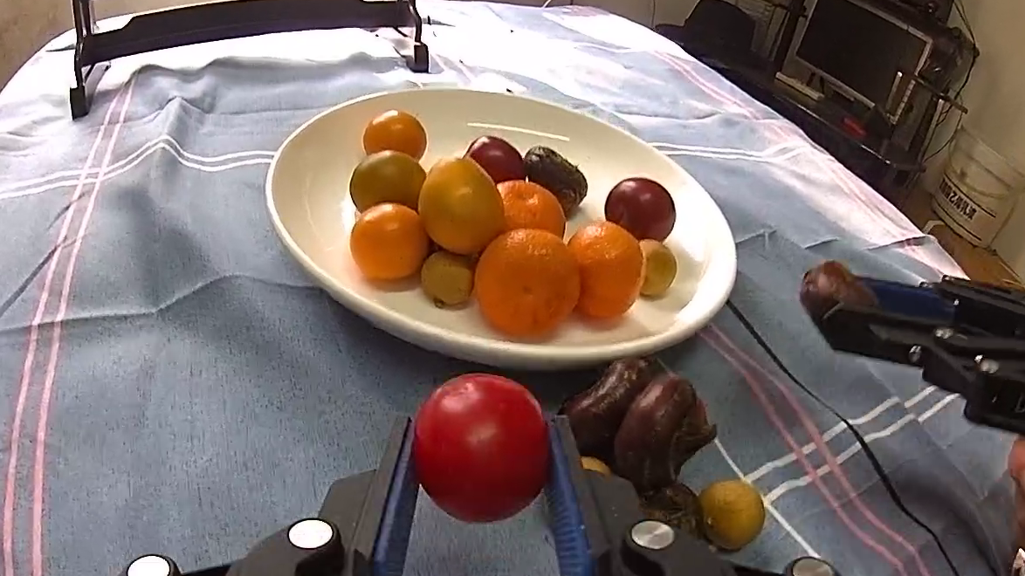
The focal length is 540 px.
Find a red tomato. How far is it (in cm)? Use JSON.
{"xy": [482, 447], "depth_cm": 10.3}
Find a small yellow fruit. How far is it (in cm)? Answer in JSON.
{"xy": [731, 515], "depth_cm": 16.7}
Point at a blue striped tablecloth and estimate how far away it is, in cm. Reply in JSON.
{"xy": [93, 358], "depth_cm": 19.1}
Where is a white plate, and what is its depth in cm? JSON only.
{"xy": [312, 183], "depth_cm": 28.2}
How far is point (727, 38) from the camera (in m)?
1.204
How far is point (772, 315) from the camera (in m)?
0.282
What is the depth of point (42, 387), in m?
0.173
